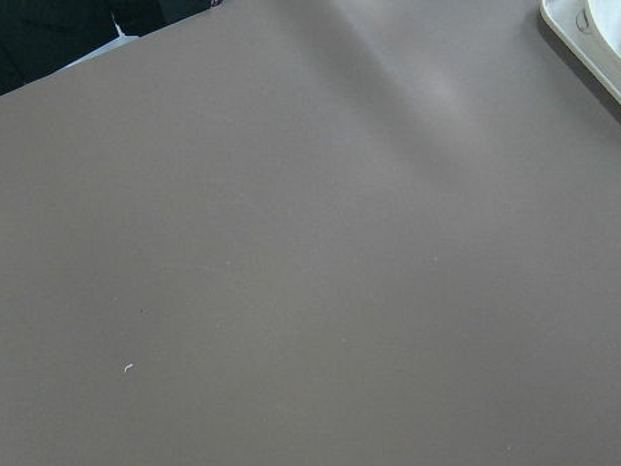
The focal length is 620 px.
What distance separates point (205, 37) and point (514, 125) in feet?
0.955

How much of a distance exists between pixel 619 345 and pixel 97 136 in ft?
1.508

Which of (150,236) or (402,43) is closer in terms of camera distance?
(150,236)

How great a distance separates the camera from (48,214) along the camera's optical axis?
505 mm

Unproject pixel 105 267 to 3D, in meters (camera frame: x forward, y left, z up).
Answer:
(0.488, 0.160, -0.027)

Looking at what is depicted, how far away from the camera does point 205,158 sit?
0.529m

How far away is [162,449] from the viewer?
434mm

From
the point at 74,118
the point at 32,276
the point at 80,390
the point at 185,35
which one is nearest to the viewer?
the point at 80,390

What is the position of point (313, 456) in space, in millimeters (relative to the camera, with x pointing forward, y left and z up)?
(435, -2, -160)

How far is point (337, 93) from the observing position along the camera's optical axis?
0.560m

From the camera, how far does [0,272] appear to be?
48.4cm

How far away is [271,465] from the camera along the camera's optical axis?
1.415ft

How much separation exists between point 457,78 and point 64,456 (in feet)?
1.475

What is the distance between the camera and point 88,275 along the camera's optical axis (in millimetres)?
485

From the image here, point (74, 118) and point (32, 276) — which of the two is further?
point (74, 118)

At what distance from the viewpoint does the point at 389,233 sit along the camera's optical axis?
0.506 m

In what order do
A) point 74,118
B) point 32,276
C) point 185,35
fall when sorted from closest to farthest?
point 32,276
point 74,118
point 185,35

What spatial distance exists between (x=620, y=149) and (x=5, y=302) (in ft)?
1.731

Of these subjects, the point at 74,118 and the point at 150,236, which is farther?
the point at 74,118

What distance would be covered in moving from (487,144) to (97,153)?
335mm

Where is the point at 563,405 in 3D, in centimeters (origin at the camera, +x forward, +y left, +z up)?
(45.3, -19.1, -13.0)

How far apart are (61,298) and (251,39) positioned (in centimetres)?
28.5

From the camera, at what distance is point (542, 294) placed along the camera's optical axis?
0.488 m
